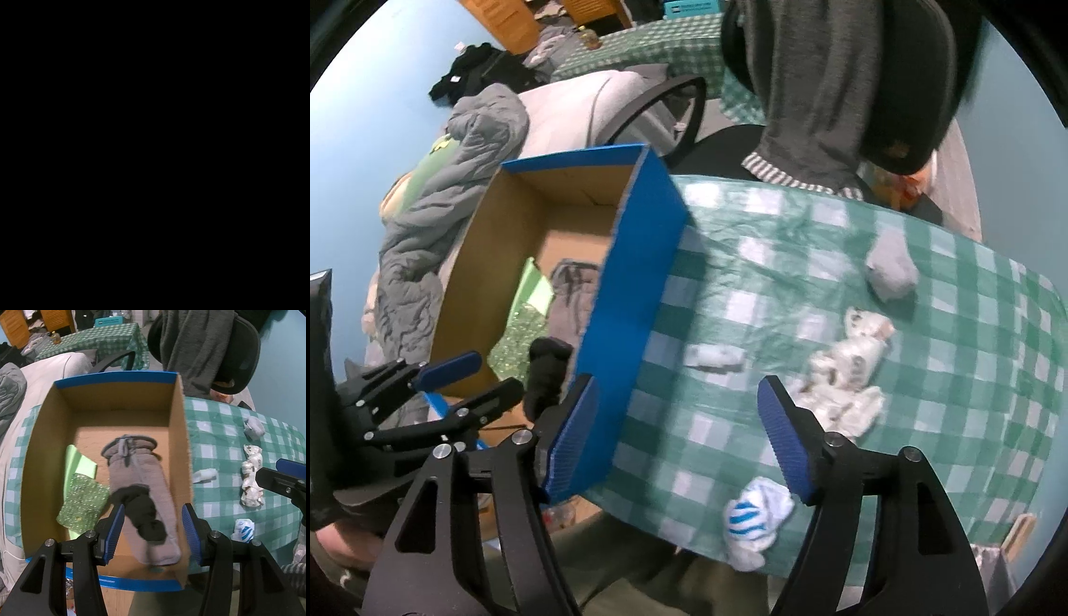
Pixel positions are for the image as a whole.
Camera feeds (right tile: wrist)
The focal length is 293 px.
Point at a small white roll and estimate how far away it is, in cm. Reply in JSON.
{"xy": [713, 356], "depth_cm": 25.7}
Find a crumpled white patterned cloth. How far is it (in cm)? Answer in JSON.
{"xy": [845, 378], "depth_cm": 19.4}
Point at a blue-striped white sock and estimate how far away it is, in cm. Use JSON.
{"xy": [753, 526], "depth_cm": 17.9}
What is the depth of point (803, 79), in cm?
37.2
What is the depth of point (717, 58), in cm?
100.3
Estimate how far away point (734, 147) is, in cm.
58.7
